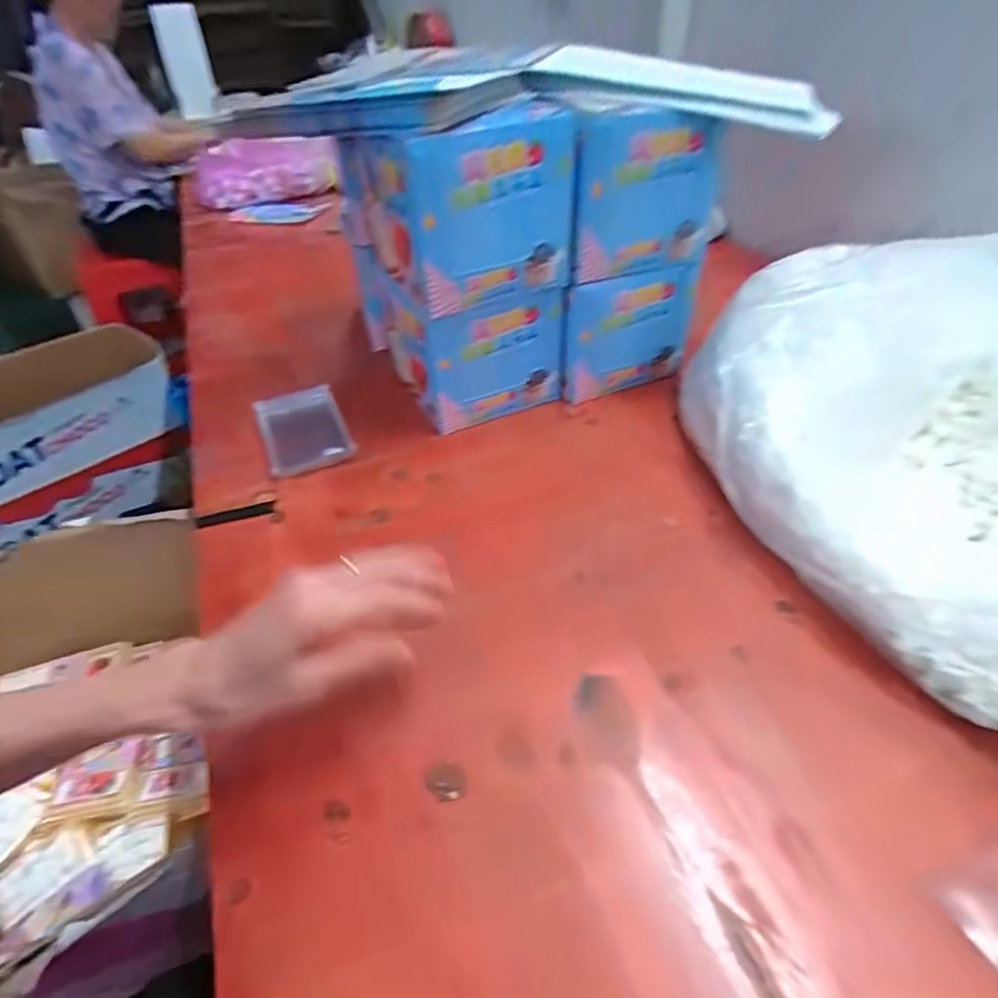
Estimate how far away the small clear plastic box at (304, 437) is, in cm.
59.6
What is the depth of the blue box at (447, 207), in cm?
52.9
